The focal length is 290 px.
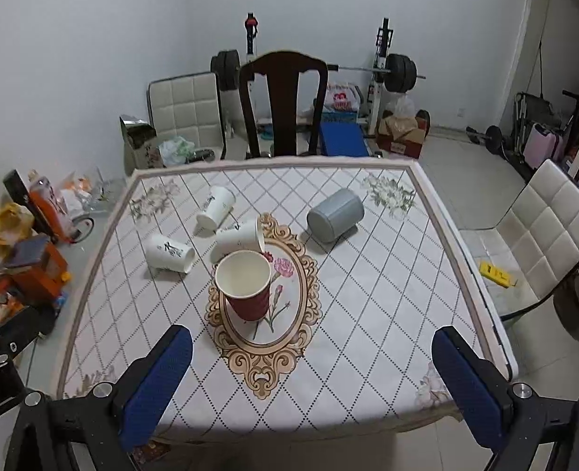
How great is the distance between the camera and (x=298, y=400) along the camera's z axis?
396 mm

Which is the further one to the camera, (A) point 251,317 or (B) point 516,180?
(B) point 516,180

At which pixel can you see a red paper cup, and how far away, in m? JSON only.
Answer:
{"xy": [245, 285], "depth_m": 0.429}

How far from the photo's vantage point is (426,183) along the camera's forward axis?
2.495ft

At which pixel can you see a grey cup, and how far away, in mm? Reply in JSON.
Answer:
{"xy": [334, 221], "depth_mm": 569}

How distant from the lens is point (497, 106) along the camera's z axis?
7.438 ft

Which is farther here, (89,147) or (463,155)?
(463,155)

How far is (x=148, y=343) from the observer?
0.461m

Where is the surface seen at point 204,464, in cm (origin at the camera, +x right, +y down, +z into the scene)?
(-33.2, 83.0, 78.3)

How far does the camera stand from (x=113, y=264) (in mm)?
588

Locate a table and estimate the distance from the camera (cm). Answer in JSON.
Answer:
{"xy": [165, 309], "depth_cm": 51.0}

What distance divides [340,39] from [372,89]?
20.02 inches

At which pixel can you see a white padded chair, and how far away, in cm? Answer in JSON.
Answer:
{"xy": [543, 235], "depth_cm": 76.9}

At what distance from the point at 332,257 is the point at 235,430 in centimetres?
37.9

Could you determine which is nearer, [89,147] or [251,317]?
[251,317]

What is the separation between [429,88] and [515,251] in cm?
199.9

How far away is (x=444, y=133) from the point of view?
2.525m

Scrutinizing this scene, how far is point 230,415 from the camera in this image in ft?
1.241

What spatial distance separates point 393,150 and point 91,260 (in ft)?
7.312

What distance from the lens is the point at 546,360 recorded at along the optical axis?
37.15 inches

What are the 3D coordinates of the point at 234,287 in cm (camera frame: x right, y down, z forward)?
(-8.4, 7.7, 42.7)
